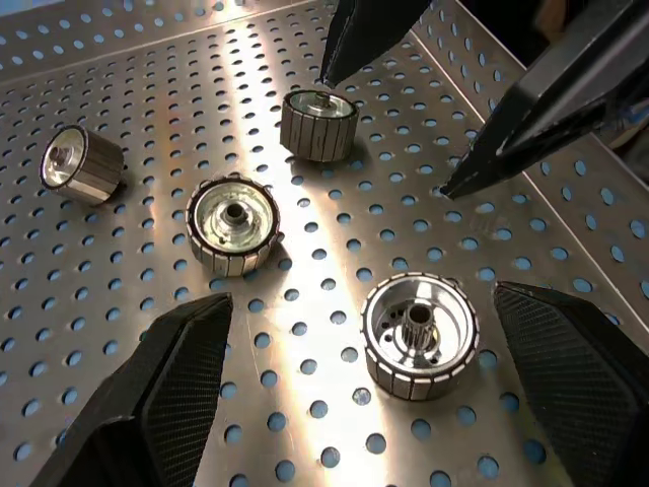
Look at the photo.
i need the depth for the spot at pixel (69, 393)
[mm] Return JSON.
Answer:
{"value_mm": 149}
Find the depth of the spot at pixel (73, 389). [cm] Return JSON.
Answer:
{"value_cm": 14.9}
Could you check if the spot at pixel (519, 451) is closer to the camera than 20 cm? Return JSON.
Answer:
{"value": true}
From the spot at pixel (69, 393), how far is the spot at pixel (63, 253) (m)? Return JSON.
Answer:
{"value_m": 0.069}
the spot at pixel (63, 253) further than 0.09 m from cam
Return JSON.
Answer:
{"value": true}
